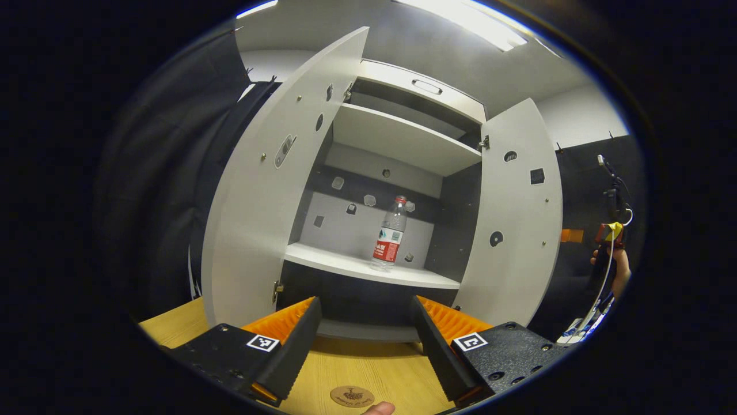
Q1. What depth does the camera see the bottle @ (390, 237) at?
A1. 48.2 centimetres

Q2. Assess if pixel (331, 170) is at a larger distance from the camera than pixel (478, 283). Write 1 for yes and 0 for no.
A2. 1

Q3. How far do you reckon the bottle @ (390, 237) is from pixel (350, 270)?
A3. 14.7 centimetres

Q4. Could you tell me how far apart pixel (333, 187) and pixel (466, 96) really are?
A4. 68.4 centimetres

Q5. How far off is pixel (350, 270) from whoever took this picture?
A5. 41.0 centimetres

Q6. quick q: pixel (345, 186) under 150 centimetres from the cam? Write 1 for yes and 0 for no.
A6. 1

